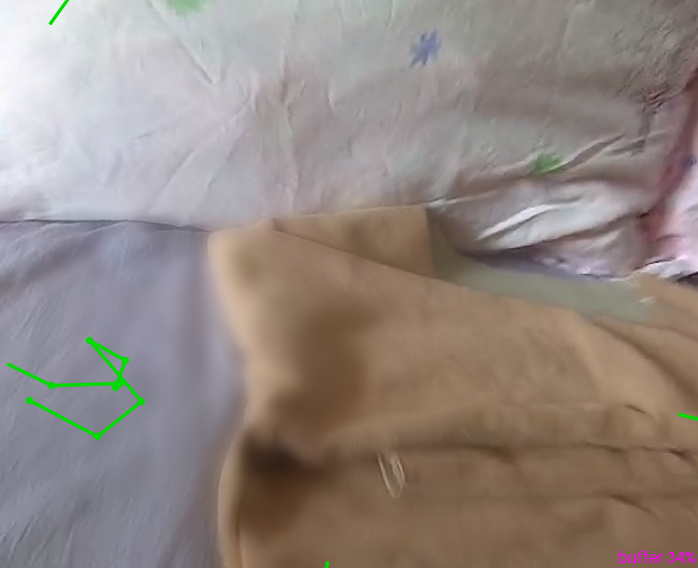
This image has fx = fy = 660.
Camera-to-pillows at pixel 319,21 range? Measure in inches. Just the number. 13.9
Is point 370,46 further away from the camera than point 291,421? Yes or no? yes
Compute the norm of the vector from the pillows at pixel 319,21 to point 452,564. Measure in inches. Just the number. 11.2
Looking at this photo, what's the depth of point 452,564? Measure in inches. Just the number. 8.0
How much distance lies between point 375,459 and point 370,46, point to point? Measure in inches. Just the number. 9.1
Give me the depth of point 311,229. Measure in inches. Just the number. 14.4
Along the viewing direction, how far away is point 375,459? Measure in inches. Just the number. 9.5
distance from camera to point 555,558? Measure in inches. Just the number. 8.4
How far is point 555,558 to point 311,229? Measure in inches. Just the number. 8.6
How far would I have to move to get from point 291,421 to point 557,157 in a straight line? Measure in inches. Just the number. 10.6
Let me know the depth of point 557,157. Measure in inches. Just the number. 16.5
